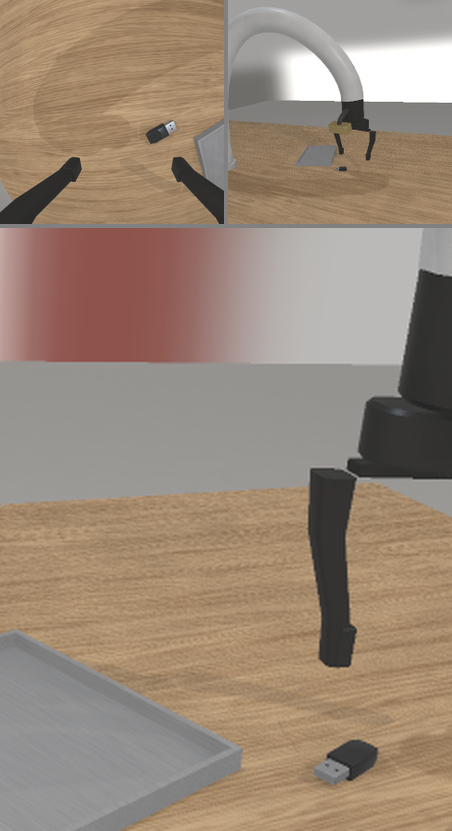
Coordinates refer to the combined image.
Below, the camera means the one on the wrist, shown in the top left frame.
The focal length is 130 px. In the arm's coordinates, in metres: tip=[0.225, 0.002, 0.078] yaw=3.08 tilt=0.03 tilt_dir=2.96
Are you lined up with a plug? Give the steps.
Plug: at (160, 132)
Going straight down, the gripper lands at: (125, 143)
Error right in the picture ≈ 0.041 m
Error up in the picture ≈ 0.017 m
Picture right, in the arm's axes = (cos(yaw), sin(yaw)) = (cos(3.08), sin(3.08)) = (-0.998, 0.062)
Picture up, in the arm's axes = (-sin(yaw), cos(yaw)) = (-0.062, -0.998)
Move = error right × picture right + error up × picture up = 0.041 × (-0.998, 0.062) + 0.017 × (-0.062, -0.998) = (-0.042, -0.014) m
Goal = tip + move = (0.225, 0.002) + (-0.042, -0.014) = (0.183, -0.012) m
Distance to move = √((-0.042)² + (-0.014)²) = 0.044 m
Lined up (within 0.02 m)? 0.044 ≥ 0.02, so no
